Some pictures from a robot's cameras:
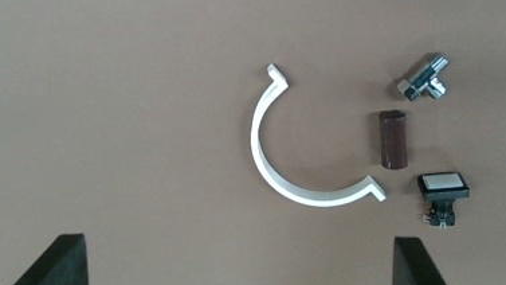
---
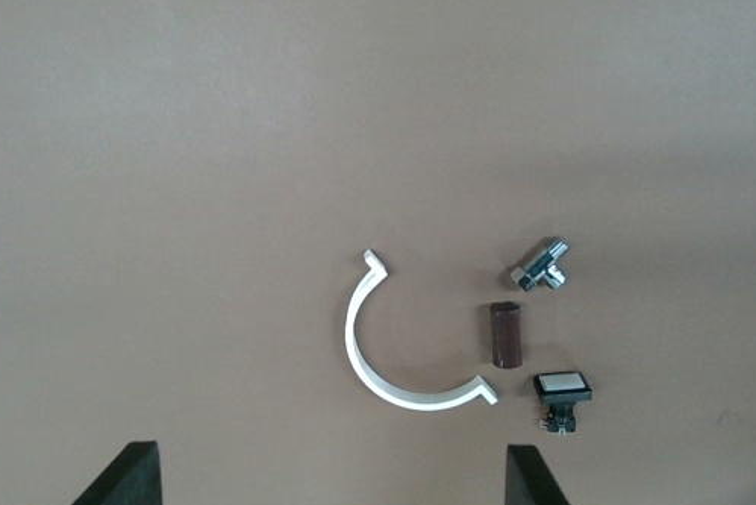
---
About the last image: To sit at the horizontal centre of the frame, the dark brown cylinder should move left.
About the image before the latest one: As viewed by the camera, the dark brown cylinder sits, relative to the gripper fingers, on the right.
